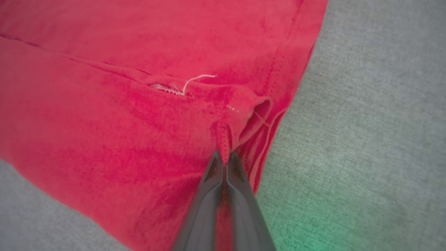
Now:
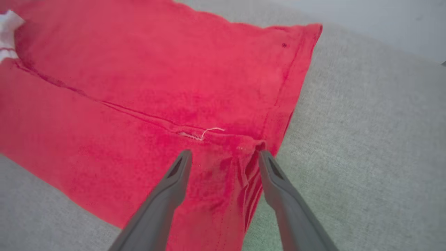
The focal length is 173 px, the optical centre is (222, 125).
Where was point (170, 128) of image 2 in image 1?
[141, 79]
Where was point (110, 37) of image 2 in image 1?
out of view
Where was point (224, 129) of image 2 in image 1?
[215, 75]
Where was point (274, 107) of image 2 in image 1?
[286, 40]
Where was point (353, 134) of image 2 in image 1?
[401, 75]
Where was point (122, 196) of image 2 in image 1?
[81, 169]
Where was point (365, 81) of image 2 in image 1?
[410, 9]
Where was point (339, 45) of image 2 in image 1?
out of view
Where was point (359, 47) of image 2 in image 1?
out of view
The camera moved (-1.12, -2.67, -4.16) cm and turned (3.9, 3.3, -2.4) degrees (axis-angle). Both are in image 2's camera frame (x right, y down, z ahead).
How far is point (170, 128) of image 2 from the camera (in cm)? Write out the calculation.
Same point in image 1: (141, 79)
Lens distortion: small
With the camera's turn undone = (141, 79) rotated by (-3.9, -3.3, 2.4) degrees = (132, 87)
Parallax in y = 87 − 128 = -41 px
Pixels from centre = 87 − 125 = -38 px
Depth = (focal length × move down − pixels from centre × move ahead) / parallax = (173 × (-2.67) − (-38) × (-4.16)) / (-41) = (-461.91 − 158.08) / (-41) = -619.99 / (-41) = 15.1 cm
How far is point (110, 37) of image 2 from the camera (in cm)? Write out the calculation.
Same point in image 1: out of view, so can't triangulate
Depth ≈ 18.4 cm
